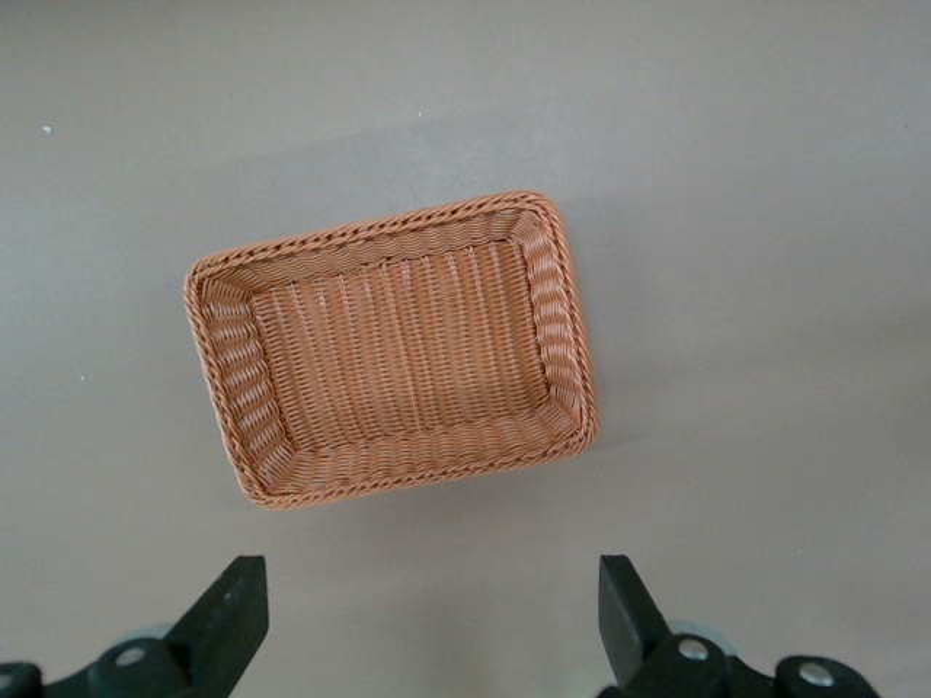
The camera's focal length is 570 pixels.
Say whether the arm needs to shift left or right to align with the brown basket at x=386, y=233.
left

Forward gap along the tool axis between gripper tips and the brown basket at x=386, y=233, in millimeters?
330 mm

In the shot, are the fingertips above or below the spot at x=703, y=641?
above

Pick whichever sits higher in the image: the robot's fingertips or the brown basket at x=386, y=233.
the brown basket at x=386, y=233

